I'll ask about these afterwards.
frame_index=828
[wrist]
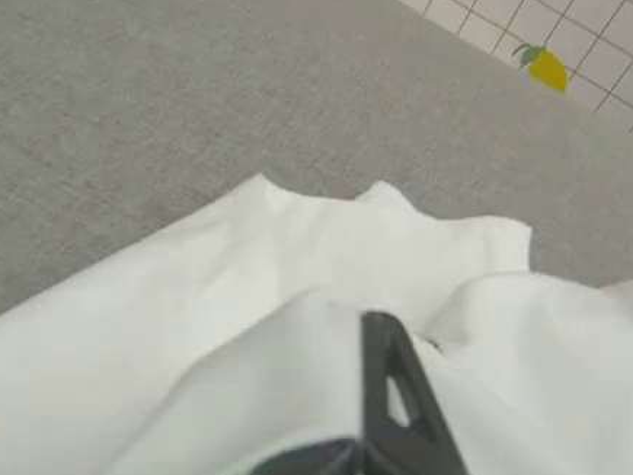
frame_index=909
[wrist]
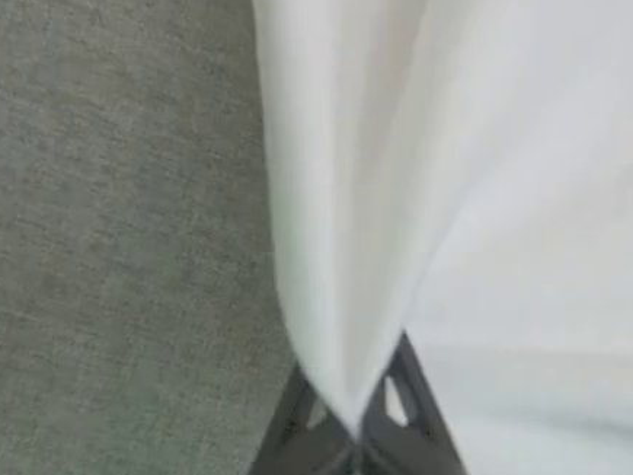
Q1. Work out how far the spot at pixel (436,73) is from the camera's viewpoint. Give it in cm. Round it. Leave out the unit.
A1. 14

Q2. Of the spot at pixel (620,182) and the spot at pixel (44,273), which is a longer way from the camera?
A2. spot at pixel (620,182)

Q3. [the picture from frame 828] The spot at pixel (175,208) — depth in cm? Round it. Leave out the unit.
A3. 23

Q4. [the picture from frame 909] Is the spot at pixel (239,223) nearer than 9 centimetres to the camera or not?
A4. no

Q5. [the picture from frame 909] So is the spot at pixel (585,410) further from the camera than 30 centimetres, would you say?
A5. no

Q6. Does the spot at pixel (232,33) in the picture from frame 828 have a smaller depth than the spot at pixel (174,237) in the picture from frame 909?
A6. no

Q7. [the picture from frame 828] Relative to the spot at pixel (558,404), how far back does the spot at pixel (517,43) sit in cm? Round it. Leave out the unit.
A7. 67

